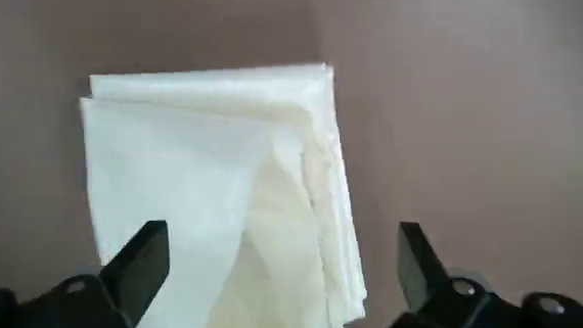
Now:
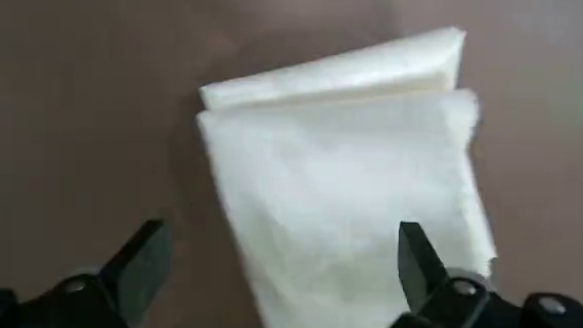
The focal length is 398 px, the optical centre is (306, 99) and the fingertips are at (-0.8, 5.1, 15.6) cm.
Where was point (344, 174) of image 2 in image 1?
[178, 180]
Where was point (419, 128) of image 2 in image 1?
[245, 152]
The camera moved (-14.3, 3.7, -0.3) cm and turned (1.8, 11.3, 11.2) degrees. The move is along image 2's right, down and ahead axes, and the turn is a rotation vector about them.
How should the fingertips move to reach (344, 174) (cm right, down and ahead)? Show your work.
Same point in image 1: (178, 180)
Lens distortion: small
With the camera's turn undone = (178, 180) rotated by (-1.8, -11.3, -11.2) degrees = (105, 234)
Shift in x = 105 - 344 = -239 px
Pixels from centre = 105 - 306 = -201 px
Depth = (focal length × move right - pixels from centre × move ahead) / shift = (398 × (-14.3) - (-201) × (-0.3)) / (-239) = (-5691.4 - 60.3) / (-239) = -5751.7 / (-239) = 24.1 cm
Right of the camera = (x - centre x) × depth / focal length = (344 - 306) × 24.1 / 398 = 2.3 cm
Down from the camera = (y - centre y) × depth / focal length = (174 - 99) × 24.1 / 398 = 4.5 cm
Offset = (right, down, depth) - fingertips = (2.3, 4.5, 24.1) - (-0.8, 5.1, 15.6) = (3.1, -0.6, 8.5) cm
Between the fingers? no
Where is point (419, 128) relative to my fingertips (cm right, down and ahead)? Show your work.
Same point in image 1: (245, 152)
Lens distortion: small
With the camera's turn undone = (245, 152) rotated by (-1.8, -11.3, -11.2) degrees = (175, 187)
Shift in x = 175 - 419 = -244 px
Pixels from centre = 175 - 306 = -131 px
Depth = (focal length × move right - pixels from centre × move ahead) / shift = (398 × (-14.3) - (-131) × (-0.3)) / (-244) = (-5691.4 - 39.3) / (-244) = -5730.7 / (-244) = 23.5 cm
Right of the camera = (x - centre x) × depth / focal length = (419 - 306) × 23.5 / 398 = 6.7 cm
Down from the camera = (y - centre y) × depth / focal length = (128 - 99) × 23.5 / 398 = 1.7 cm
Offset = (right, down, depth) - fingertips = (6.7, 1.7, 23.5) - (-0.8, 5.1, 15.6) = (7.5, -3.4, 7.9) cm
Between the fingers? no
